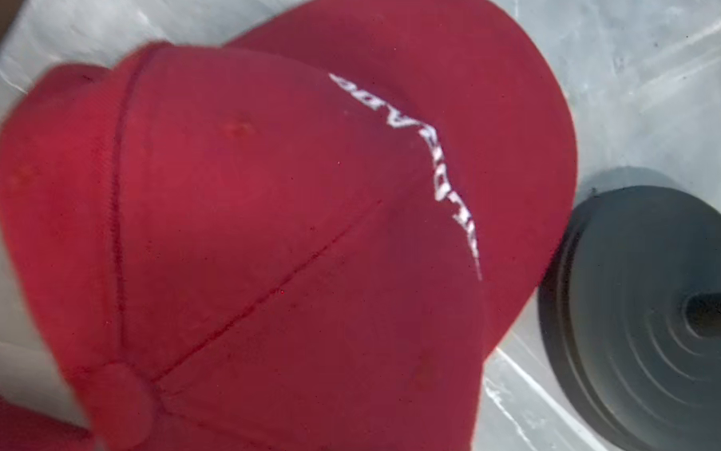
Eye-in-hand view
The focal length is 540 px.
Depth of the microphone stand seen at <655, 326> from the viewer (inches)? No need to be exact. Just the number.
10
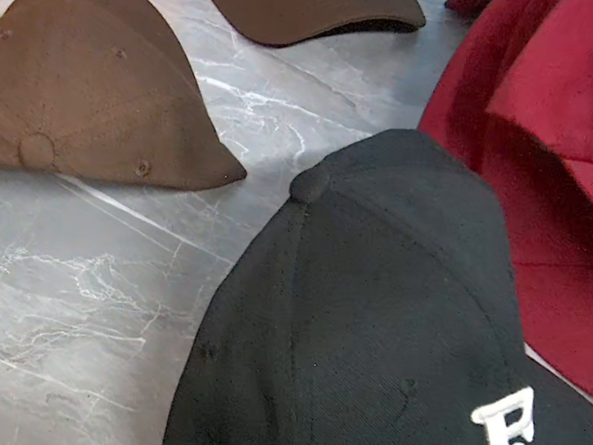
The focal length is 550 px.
Depth of pixel <339, 378> from the viewer (inches)? No need to be exact. Just the number.
8
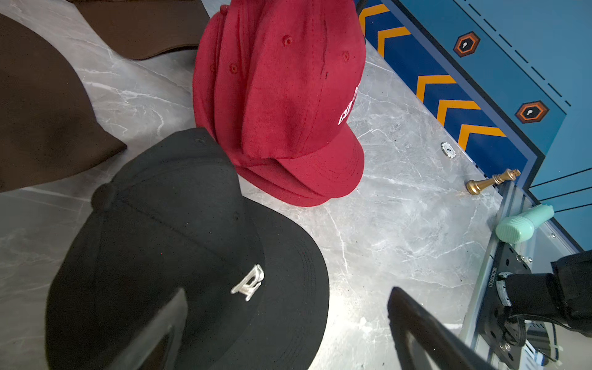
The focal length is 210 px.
Depth of the black cap seen at <176, 240> from the viewer (inches)? No need to be exact. Just the number.
5
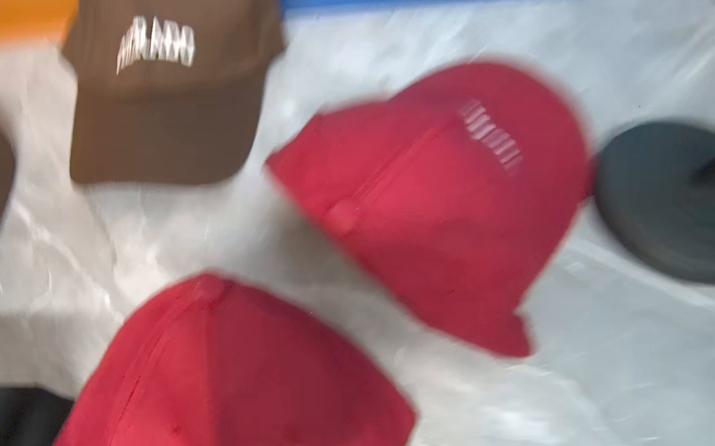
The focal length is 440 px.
Depth of the red cap seen at <243, 435> from the viewer (inches)? No need to be exact. Just the number.
7
